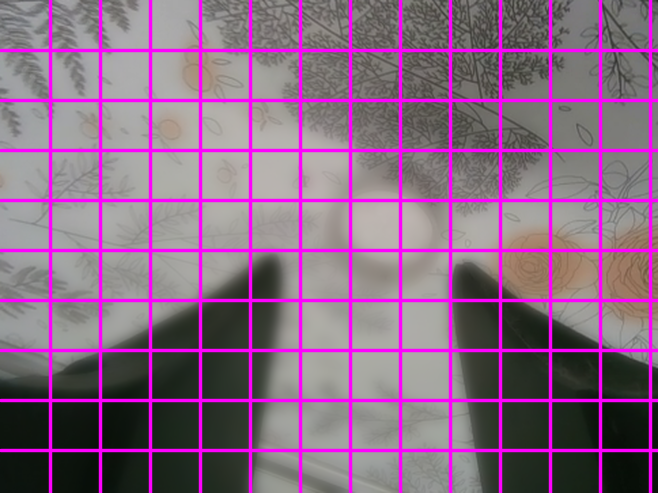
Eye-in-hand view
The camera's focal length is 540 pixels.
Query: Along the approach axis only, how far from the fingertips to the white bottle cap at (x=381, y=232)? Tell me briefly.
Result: Approximately 3.9 cm.
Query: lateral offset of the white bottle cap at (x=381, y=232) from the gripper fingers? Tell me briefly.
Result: Approximately 0.5 cm to the right.
